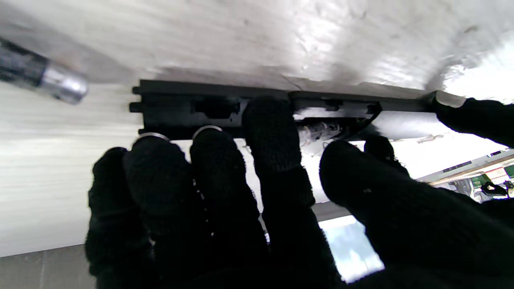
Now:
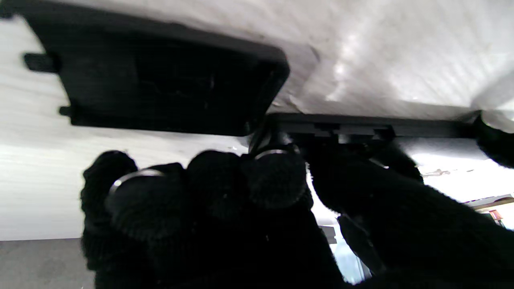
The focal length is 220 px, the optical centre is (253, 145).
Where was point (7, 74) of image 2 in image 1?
[121, 130]
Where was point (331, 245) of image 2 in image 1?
hidden
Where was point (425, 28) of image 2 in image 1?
[365, 60]
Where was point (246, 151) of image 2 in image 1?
hidden
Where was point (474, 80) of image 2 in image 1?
[419, 76]
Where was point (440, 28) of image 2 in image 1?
[375, 58]
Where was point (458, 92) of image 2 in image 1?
[411, 84]
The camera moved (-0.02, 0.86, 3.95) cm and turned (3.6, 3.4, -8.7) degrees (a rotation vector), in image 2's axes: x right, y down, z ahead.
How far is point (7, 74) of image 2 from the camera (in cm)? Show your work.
In image 1: (121, 130)
Lens distortion: too large to triangulate
Depth by eye ~ 5.5 cm
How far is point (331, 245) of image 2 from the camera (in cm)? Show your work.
In image 1: hidden, so can't triangulate
Depth by eye ~ 71.3 cm
